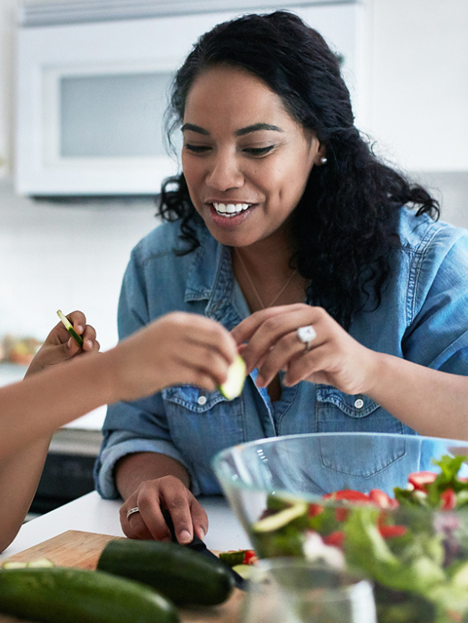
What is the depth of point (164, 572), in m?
0.800
